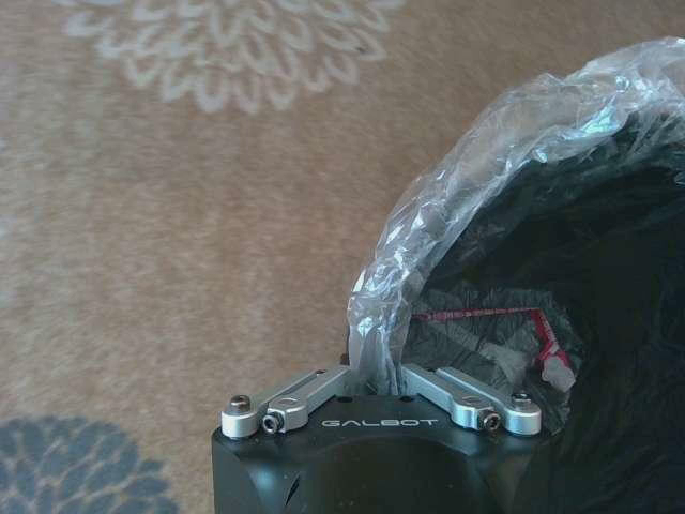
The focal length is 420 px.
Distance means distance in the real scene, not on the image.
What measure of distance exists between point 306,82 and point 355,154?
0.115m

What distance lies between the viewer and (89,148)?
476 mm

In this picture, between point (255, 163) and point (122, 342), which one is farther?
point (255, 163)

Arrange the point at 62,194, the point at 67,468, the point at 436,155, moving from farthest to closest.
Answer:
1. the point at 436,155
2. the point at 62,194
3. the point at 67,468

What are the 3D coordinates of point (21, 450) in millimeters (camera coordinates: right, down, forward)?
(-312, 181, 405)

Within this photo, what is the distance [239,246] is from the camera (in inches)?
19.00

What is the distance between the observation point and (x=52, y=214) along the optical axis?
1.491ft

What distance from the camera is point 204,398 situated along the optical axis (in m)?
0.443

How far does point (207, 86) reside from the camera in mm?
517

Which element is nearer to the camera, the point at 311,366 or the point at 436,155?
the point at 311,366

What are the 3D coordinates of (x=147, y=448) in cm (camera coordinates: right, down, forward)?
(-19.9, 18.7, 42.4)

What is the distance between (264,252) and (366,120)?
218 millimetres

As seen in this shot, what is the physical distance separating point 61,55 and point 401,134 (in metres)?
0.420

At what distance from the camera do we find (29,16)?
49.6cm

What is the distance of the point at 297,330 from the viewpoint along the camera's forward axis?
474 mm

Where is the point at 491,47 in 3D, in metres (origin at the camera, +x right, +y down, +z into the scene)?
(0.213, -0.312, 0.606)

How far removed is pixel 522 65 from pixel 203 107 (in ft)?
1.484

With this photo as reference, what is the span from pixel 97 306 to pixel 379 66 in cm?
45.4

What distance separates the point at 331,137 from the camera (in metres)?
0.531

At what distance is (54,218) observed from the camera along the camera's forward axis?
0.454 metres

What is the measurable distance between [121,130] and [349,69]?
293 millimetres

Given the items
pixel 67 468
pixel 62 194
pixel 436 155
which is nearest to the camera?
pixel 67 468

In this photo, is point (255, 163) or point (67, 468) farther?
point (255, 163)
